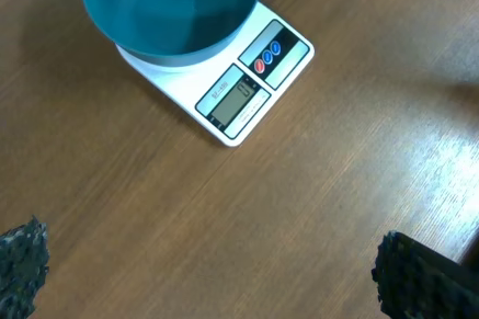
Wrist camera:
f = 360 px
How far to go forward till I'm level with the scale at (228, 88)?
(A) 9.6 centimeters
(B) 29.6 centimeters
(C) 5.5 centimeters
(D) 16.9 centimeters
B

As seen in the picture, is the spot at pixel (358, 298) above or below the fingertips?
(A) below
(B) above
A

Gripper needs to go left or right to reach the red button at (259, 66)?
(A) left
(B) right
B

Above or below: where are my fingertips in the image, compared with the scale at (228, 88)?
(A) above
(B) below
B

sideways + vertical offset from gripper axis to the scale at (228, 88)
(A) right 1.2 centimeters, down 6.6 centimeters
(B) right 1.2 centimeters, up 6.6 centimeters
A

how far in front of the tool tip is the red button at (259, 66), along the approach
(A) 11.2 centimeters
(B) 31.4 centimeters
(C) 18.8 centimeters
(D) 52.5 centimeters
B

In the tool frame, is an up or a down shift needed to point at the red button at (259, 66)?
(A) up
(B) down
B

